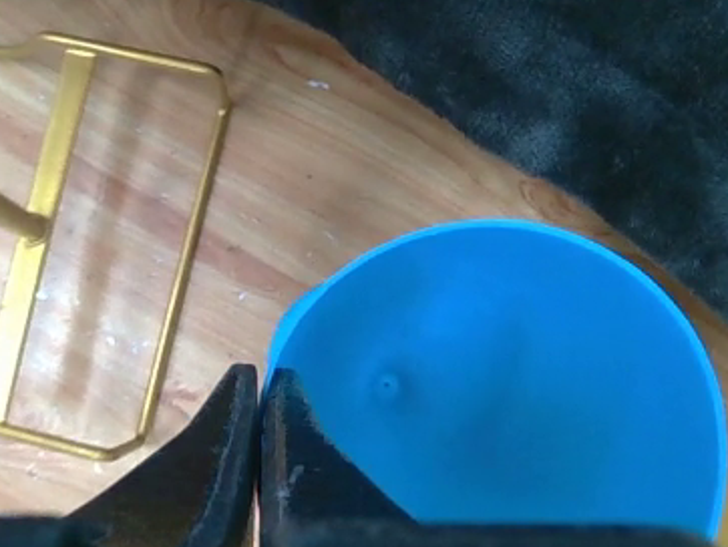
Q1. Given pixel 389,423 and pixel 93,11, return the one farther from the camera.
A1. pixel 93,11

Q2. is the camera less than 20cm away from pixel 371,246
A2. no

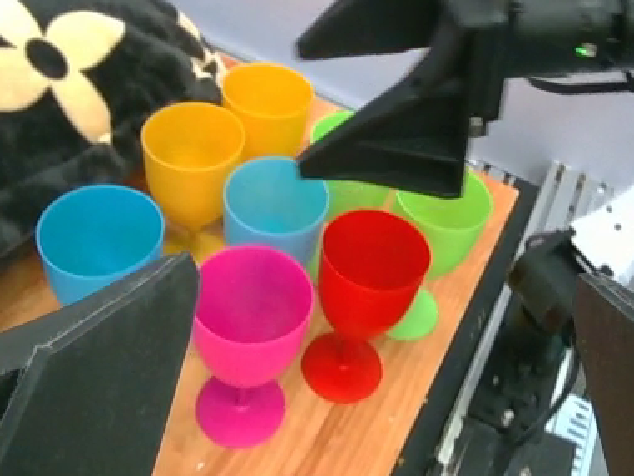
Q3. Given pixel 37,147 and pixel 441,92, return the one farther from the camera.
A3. pixel 37,147

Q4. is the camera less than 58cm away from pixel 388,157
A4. yes

